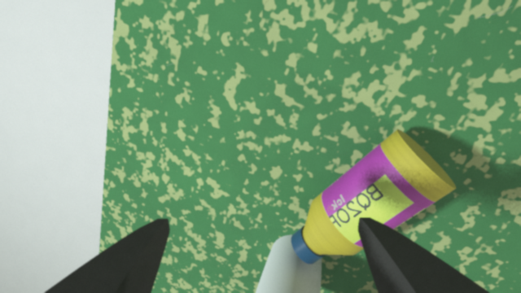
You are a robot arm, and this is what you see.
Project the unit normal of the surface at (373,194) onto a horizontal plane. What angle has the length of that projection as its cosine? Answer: 62 deg
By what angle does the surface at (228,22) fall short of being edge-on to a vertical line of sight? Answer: 90 deg
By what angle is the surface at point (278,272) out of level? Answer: 89 deg
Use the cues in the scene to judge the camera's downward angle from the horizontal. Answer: 63 deg
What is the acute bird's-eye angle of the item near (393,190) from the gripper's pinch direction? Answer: 51 deg
